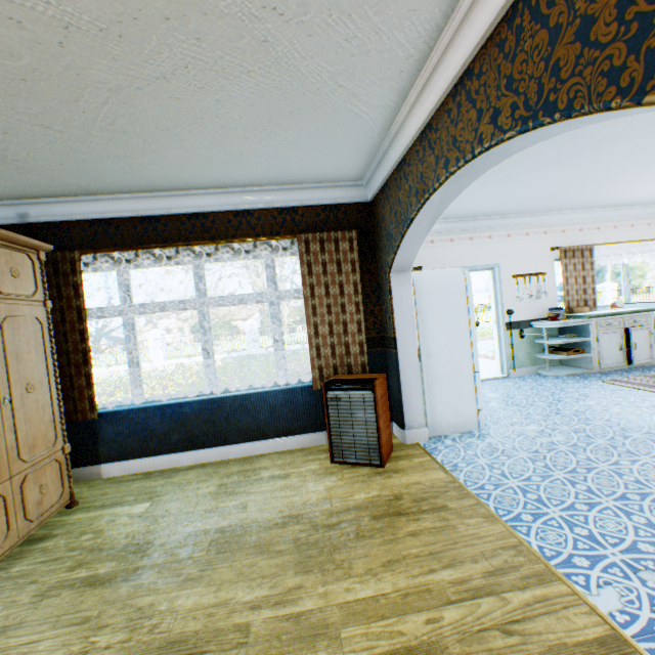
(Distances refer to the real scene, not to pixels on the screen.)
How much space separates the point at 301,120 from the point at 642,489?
3.97 metres

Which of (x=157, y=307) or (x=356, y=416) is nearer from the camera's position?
(x=356, y=416)

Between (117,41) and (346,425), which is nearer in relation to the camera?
(117,41)

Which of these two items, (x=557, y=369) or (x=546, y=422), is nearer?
(x=546, y=422)

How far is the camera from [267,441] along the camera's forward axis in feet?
13.3

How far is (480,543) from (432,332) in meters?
2.31

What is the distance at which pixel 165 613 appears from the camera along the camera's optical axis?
6.17ft

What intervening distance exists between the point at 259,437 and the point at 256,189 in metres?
2.99

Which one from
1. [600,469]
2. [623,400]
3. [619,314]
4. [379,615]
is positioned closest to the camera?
[379,615]

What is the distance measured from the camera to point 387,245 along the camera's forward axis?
3.72 metres

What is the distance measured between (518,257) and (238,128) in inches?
237

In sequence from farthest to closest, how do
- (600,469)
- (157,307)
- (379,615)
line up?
(157,307) > (600,469) > (379,615)

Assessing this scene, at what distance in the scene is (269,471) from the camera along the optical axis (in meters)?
3.54

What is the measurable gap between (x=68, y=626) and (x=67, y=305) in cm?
300

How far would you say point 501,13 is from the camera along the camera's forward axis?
1.62 m

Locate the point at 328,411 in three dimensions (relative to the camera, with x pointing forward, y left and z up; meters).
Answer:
(3.55, -0.01, -0.91)

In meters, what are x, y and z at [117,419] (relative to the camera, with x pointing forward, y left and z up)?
(3.84, 2.46, -1.07)

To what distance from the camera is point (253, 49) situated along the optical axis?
6.32ft

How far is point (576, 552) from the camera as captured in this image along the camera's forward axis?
201 cm

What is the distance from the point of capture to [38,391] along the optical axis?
2.95 meters

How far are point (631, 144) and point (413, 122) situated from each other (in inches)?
122

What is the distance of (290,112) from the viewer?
2539 millimetres

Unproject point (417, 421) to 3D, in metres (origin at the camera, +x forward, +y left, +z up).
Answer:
(3.90, -1.07, -1.12)
